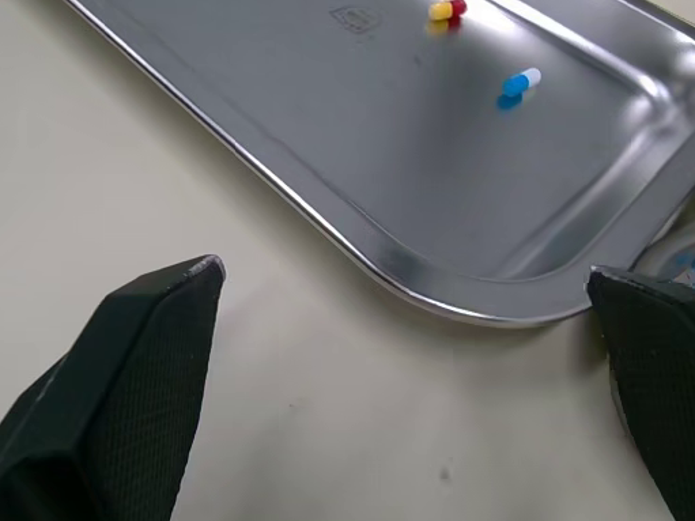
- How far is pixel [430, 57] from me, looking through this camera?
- Seen from the camera, pixel [430, 57] lies at a depth of 237 mm.
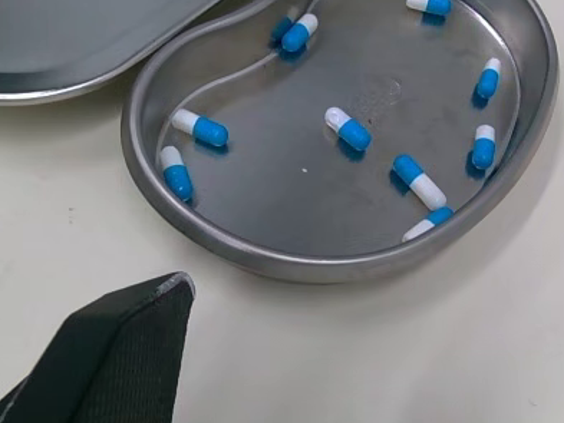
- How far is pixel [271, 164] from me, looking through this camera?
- Seen from the camera, pixel [271, 164] lies at a depth of 203 mm.
